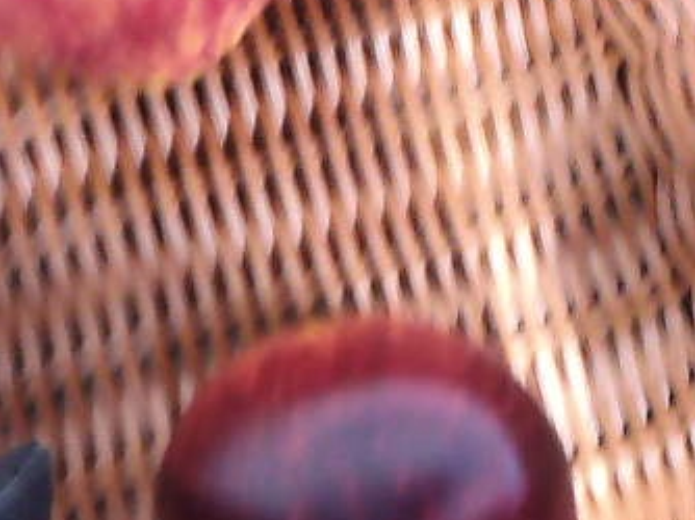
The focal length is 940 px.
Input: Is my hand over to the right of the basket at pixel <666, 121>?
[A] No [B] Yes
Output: A
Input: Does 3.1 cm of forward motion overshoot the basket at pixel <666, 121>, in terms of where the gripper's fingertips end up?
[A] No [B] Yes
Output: A
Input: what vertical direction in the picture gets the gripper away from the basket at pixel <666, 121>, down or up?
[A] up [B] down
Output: B
